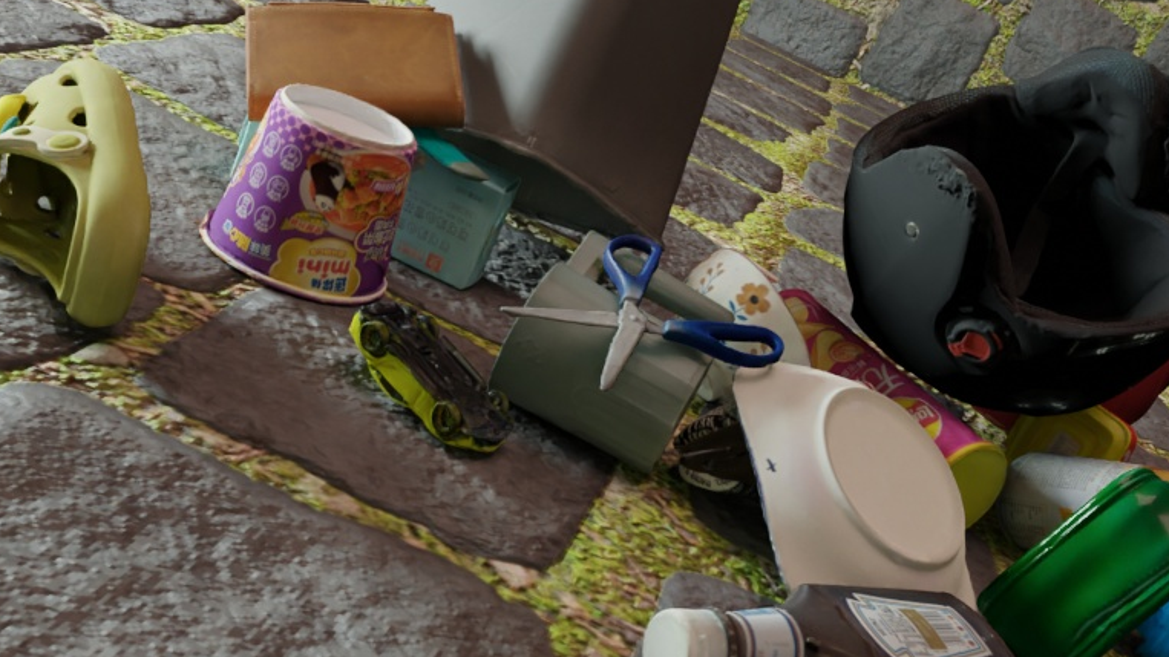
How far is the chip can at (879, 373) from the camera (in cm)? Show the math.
Edge pixels: (782, 289), (992, 505)
Physical size across the line of sight: about 20.5 cm
Apparent size = sqrt((992 - 782)^2 + (505 - 289)^2) = 301 px
Focal length: about 1410 px
Depth = focal length * physical size / apparent size = 1410 * 20.5 / 301 = 96.0 cm
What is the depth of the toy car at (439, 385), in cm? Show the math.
Edge pixels: (362, 306), (494, 452)
Physical size across the line of sight: about 10.3 cm
Apparent size = sqrt((494 - 362)^2 + (452 - 306)^2) = 197 px
Depth = focal length * physical size / apparent size = 1410 * 10.3 / 197 = 73.7 cm
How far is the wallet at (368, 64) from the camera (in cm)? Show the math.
Edge pixels: (246, 59), (461, 67)
Physical size across the line of sight: about 13.7 cm
Apparent size = sqrt((461 - 246)^2 + (67 - 59)^2) = 215 px
Depth = focal length * physical size / apparent size = 1410 * 13.7 / 215 = 89.8 cm
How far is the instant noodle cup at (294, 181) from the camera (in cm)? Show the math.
Edge pixels: (355, 97), (282, 290)
Physical size across the line of sight: about 12.1 cm
Apparent size = sqrt((355 - 282)^2 + (290 - 97)^2) = 206 px
Depth = focal length * physical size / apparent size = 1410 * 12.1 / 206 = 82.8 cm
